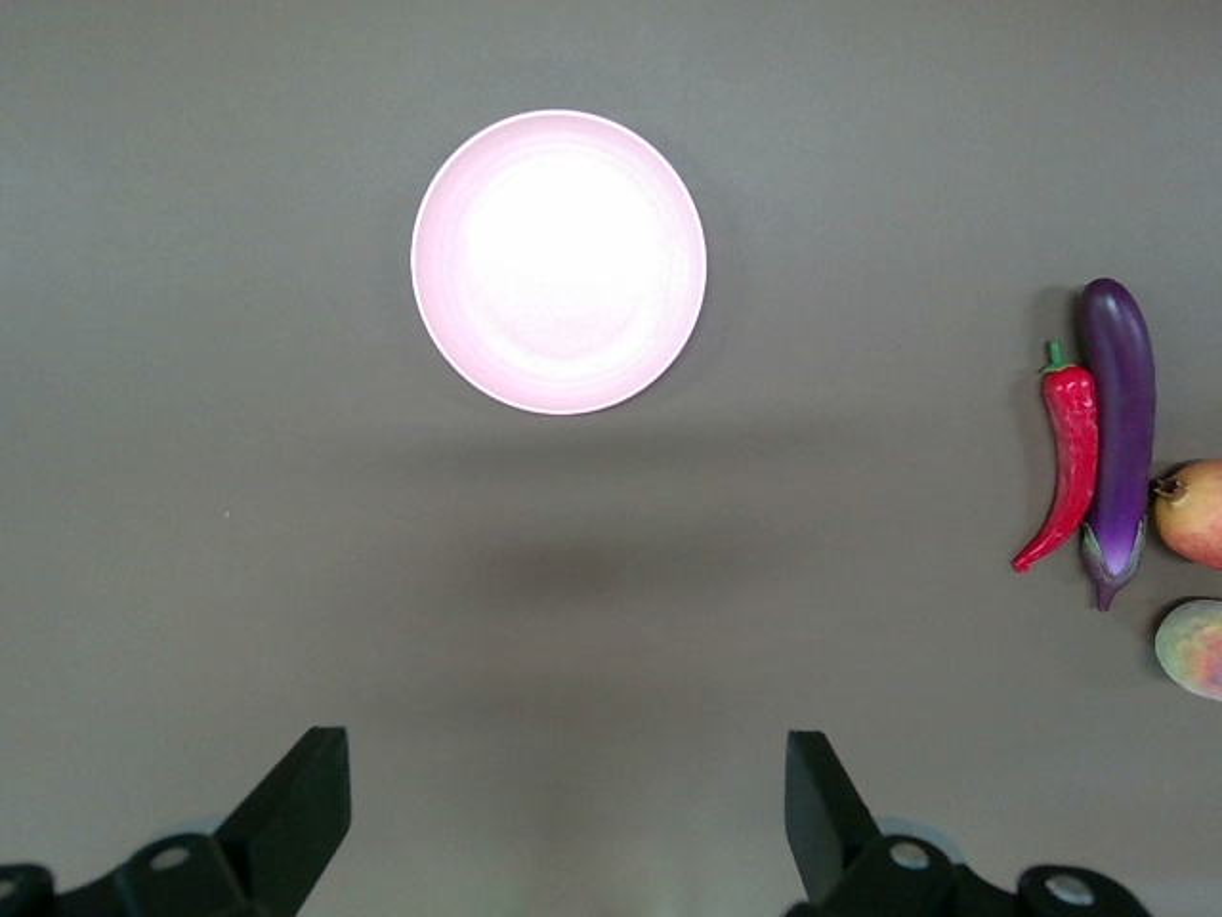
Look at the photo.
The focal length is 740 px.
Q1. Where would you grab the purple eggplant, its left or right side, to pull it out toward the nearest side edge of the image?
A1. right

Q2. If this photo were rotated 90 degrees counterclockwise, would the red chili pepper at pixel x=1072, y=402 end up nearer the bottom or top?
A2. top

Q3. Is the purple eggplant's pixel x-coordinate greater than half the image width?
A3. yes

